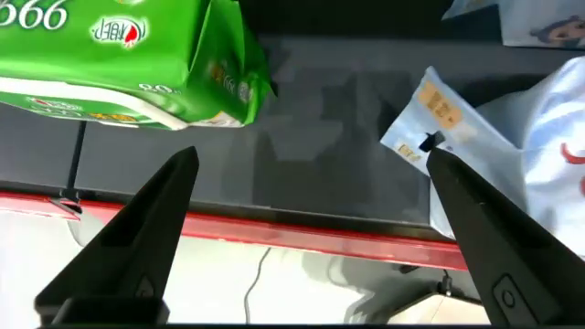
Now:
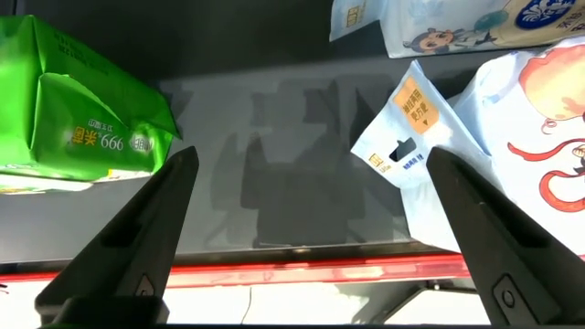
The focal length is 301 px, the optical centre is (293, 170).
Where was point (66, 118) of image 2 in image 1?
[213, 49]
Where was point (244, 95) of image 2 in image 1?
[345, 62]
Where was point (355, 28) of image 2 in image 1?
[473, 9]
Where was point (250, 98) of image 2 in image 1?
[351, 65]
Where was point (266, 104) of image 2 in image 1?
[367, 74]
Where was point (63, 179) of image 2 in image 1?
[172, 114]
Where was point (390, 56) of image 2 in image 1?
[505, 43]
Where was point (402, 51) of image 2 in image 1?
[524, 39]
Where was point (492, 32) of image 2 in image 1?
out of view
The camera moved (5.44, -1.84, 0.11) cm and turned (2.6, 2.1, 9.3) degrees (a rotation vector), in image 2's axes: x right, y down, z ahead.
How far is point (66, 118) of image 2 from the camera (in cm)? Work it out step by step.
Same point in image 1: (213, 49)
Lens distortion: small
Without the rotation = (213, 49) rotated by (-2.6, -2.1, -9.3) degrees = (185, 78)
Shift in x = 185 − 66 = 119 px
Pixels from centre = 185 − 293 = -108 px
Depth = (focal length × move right − pixels from centre × move ahead) / shift = (301 × 5.44 − (-108) × 0.11) / 119 = (1637.44 − (-11.88)) / 119 = 1649.32 / 119 = 13.9 cm
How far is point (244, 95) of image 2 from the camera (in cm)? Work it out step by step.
Same point in image 1: (345, 62)
Lens distortion: small
Without the rotation = (345, 62) rotated by (-2.6, -2.1, -9.3) degrees = (316, 72)
Shift in x = 316 − 244 = 72 px
Pixels from centre = 316 − 293 = 23 px
Depth = (focal length × move right − pixels from centre × move ahead) / shift = (301 × 5.44 − 23 × 0.11) / 72 = (1637.44 − 2.53) / 72 = 1634.91 / 72 = 22.7 cm
